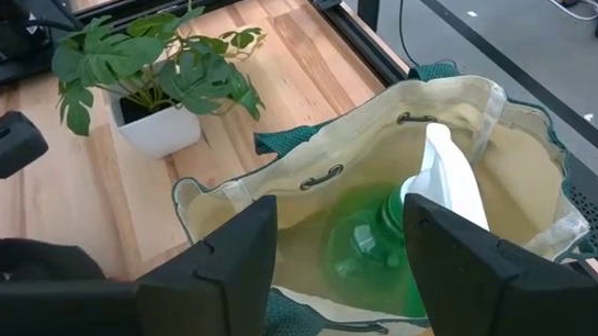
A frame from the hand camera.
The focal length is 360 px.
What lateral and vertical jog brings the TCP onto the line toward the green spray bottle at 372,245? right 3.1 cm, down 8.4 cm
how far to the beige gardening bag at 465,125 from the fingertips about 15.2 cm
Where along the depth axis is the green spray bottle at 372,245, counting from the camera? about 23.1 cm
